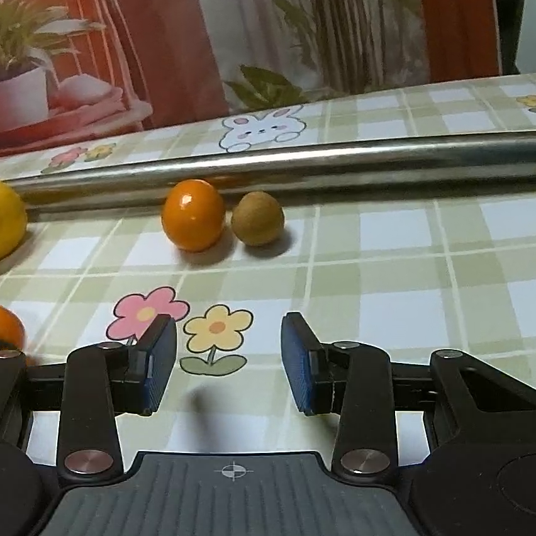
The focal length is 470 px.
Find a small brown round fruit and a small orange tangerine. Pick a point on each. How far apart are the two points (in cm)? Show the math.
Small brown round fruit: at (258, 218), depth ≈ 23.4 cm
Small orange tangerine: at (195, 207), depth ≈ 24.4 cm
Offset across the image ≈ 3.3 cm
Depth offset = 24.4 − 23.4 = 1.0 cm
Total distance = √(offset across the image² + depth offset²) = √(3.3² + 1.0²) = 3.4 cm
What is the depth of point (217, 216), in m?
0.25
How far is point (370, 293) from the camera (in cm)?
19.7
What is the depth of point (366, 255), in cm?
21.9
